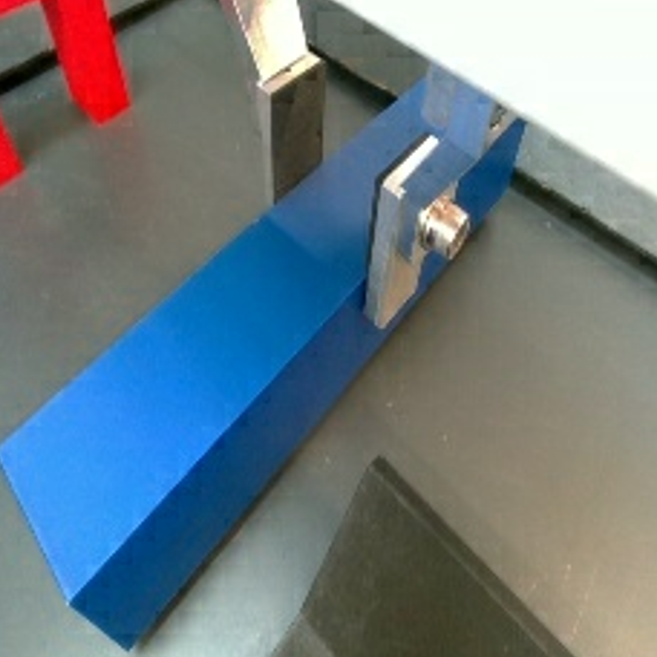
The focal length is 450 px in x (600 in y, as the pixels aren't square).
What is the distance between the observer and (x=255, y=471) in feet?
0.47

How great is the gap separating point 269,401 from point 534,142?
0.16 metres

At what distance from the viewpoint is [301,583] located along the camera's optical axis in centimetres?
13.2

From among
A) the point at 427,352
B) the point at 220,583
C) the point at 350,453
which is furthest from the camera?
the point at 427,352

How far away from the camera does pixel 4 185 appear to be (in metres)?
0.21

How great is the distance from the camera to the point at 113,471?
11.1 centimetres

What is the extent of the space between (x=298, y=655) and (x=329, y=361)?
0.07m

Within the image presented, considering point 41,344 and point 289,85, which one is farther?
point 41,344

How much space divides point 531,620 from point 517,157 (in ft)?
0.55

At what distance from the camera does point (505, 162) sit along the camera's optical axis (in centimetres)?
20.5

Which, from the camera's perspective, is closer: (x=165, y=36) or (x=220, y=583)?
(x=220, y=583)

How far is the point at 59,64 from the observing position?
268 millimetres

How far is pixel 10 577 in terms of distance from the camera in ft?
0.42

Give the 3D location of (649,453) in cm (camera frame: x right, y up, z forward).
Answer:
(10.9, -3.2, 15.7)

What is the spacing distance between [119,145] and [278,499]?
17.0 centimetres

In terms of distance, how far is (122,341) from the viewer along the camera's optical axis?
0.426 feet

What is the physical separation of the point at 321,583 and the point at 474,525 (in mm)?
54

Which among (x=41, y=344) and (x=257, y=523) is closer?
(x=257, y=523)

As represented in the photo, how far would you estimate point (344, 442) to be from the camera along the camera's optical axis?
0.508 feet

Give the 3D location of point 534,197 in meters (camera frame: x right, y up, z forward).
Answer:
(0.097, 0.046, 0.217)

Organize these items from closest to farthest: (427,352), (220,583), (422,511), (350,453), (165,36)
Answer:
1. (422,511)
2. (220,583)
3. (350,453)
4. (427,352)
5. (165,36)

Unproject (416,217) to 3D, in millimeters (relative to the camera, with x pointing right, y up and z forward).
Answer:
(25, 23, 129)

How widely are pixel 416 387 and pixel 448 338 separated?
0.02 metres
